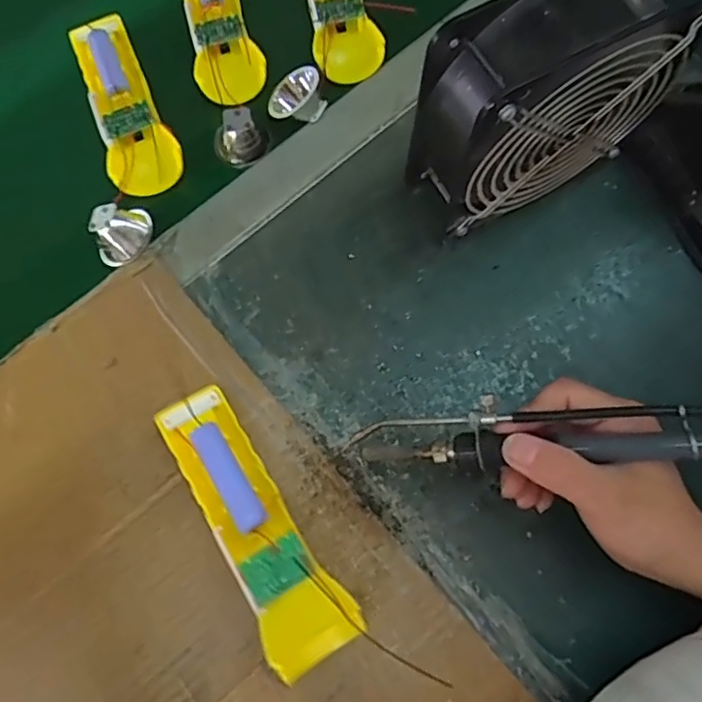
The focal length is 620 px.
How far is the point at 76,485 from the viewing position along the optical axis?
14.58 inches

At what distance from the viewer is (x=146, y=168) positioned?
0.413 meters

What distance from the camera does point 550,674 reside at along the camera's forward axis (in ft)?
1.136

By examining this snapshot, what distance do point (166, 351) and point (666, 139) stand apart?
13.34 inches

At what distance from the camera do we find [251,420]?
1.242ft

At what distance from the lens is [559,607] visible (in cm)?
35.6

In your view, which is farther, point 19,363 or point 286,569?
point 19,363

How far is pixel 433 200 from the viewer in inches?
16.61

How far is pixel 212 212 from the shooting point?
417mm

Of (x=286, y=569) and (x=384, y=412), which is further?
(x=384, y=412)

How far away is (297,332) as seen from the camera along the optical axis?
1.323 ft

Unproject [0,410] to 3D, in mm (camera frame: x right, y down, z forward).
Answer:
(-220, 37, 375)

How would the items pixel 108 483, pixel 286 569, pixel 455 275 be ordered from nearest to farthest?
pixel 286 569
pixel 108 483
pixel 455 275

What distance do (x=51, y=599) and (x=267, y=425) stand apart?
0.159m

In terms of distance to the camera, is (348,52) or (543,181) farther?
(348,52)

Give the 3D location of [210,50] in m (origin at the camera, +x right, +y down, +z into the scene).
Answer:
(-0.101, -0.216, 0.430)

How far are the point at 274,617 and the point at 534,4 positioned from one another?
12.80 inches

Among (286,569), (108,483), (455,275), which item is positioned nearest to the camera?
(286,569)

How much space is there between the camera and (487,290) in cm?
40.9

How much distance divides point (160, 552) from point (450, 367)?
209 mm

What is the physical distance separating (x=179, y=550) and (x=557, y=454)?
219mm

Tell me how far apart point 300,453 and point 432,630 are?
12.2cm

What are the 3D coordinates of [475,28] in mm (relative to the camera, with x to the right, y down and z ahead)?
(59, -154, 293)
